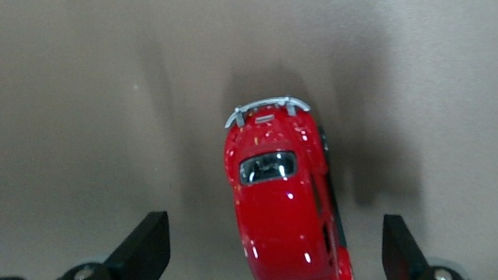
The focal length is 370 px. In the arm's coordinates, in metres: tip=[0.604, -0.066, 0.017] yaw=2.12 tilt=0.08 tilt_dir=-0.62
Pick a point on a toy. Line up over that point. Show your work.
Toy: at (283, 212)
Where the gripper would land: (279, 223)
Offset right in the image ≈ 0.005 m
Offset up in the image ≈ 0.018 m
Image right, in the arm's axes = (cos(yaw), sin(yaw)) = (cos(2.12), sin(2.12)) = (-0.522, 0.853)
Image up, in the arm's axes = (-sin(yaw), cos(yaw)) = (-0.853, -0.522)
Move = offset right × image right + offset up × image up = 0.005 × (-0.522, 0.853) + 0.018 × (-0.853, -0.522) = (-0.018, -0.005) m
New position = tip + move = (0.604, -0.066) + (-0.018, -0.005) = (0.586, -0.071) m
Length of the move = √((-0.018)² + (-0.005)²) = 0.019 m
Lined up to begin with (within 0.02 m)? 0.019 < 0.02, so yes
